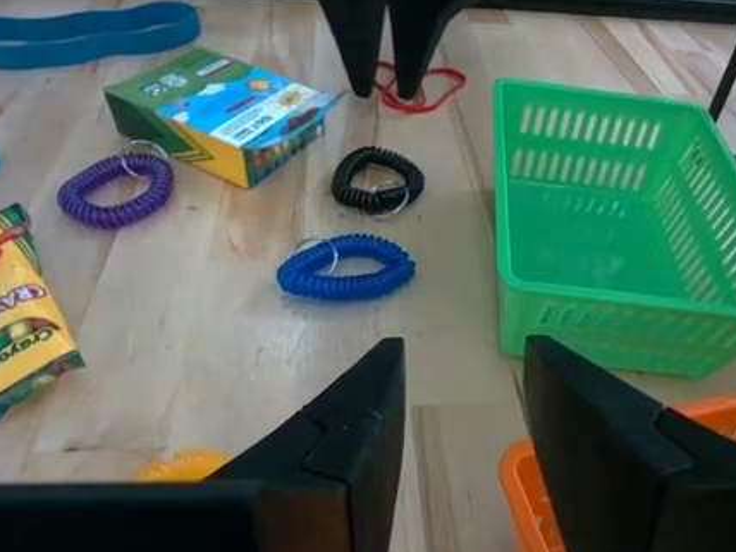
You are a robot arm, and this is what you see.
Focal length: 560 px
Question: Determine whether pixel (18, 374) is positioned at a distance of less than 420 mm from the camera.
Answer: Yes.

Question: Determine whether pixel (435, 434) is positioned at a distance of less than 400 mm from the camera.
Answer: Yes.

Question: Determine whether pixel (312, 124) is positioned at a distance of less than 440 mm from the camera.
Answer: Yes.

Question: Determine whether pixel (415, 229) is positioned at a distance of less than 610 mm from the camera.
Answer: Yes.

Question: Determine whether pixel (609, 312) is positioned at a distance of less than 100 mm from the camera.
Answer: No.

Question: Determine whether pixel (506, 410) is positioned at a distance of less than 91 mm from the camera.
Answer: No.

